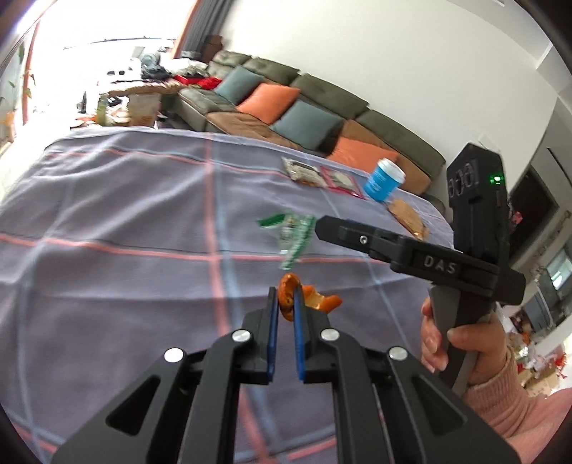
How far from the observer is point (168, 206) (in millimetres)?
181

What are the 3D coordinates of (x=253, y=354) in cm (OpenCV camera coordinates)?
(-1.3, 4.4, 7.4)

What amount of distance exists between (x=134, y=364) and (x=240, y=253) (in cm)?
12.3

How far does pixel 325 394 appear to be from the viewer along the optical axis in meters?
0.123

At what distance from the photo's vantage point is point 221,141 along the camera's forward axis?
0.300m

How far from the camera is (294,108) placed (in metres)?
1.465

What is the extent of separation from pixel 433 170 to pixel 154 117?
170.3 cm

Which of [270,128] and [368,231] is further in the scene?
[270,128]

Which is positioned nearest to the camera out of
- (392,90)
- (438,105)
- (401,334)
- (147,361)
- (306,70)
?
(147,361)

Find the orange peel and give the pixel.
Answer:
[308,297]

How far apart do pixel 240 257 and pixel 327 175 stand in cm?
24.9

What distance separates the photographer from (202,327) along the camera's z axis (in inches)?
4.99

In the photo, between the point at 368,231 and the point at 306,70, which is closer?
the point at 368,231

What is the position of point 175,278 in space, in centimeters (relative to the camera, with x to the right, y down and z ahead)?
(-8.0, 2.9, 14.2)

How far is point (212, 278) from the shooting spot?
156mm

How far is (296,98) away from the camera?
5.028ft

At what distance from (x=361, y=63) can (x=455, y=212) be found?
6.343ft

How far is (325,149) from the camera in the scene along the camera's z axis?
1483 millimetres
